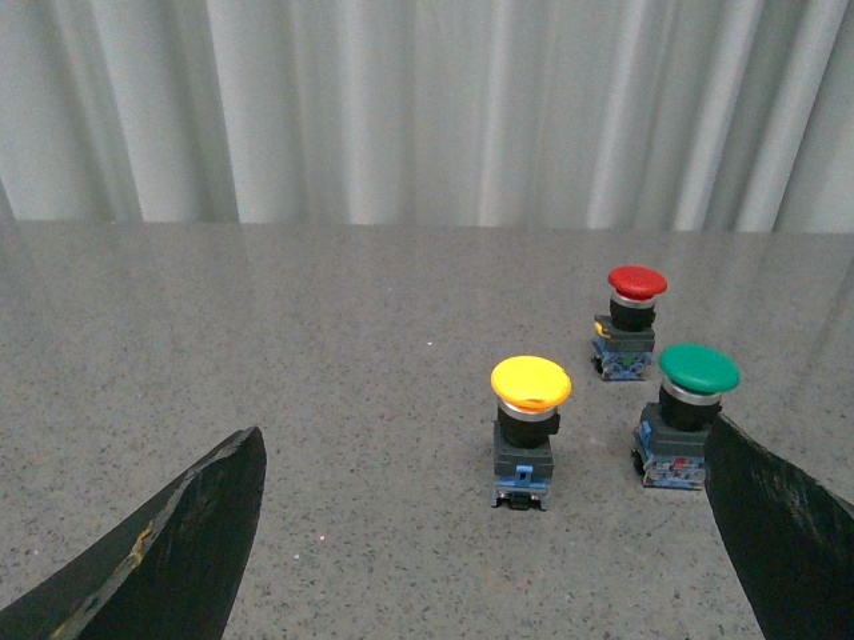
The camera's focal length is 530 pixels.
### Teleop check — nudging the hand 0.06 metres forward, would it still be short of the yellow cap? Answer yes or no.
yes

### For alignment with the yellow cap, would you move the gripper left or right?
right

